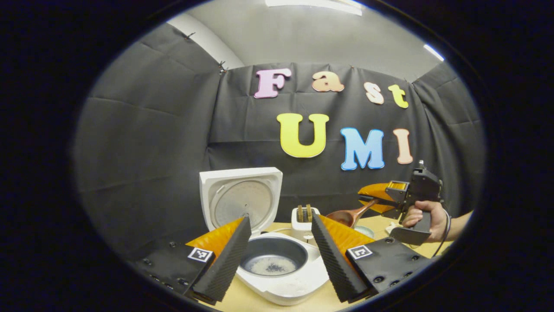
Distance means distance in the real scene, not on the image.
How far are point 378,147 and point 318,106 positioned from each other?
1.852 feet

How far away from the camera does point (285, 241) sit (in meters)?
0.392

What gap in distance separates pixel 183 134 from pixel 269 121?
1.940 ft

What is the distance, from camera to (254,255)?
38.1cm

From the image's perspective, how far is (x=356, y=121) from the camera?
2.773ft

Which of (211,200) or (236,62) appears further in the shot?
(236,62)

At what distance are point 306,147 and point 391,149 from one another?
2.253 ft

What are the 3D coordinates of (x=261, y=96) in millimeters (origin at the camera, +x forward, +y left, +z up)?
(951, 120, 534)

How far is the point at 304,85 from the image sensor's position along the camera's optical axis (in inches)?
36.21

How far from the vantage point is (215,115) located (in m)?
0.957

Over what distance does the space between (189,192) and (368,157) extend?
1.235 meters

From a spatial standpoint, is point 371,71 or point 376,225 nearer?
point 376,225

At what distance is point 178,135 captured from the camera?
679 millimetres

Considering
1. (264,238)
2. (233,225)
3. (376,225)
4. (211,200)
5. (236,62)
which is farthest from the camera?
(236,62)

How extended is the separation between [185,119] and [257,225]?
81.5 cm

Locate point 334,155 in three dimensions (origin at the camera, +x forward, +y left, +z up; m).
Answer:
(0.868, -0.381, 0.018)

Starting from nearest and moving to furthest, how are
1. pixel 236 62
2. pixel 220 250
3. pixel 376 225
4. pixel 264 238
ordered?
pixel 220 250 < pixel 264 238 < pixel 376 225 < pixel 236 62

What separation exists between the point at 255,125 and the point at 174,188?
715 millimetres

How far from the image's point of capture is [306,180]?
2.912 ft

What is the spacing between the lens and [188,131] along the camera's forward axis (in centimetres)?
75.2

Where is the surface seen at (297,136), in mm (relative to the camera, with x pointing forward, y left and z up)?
(902, -135, 162)

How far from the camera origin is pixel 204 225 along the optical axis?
77.6 cm
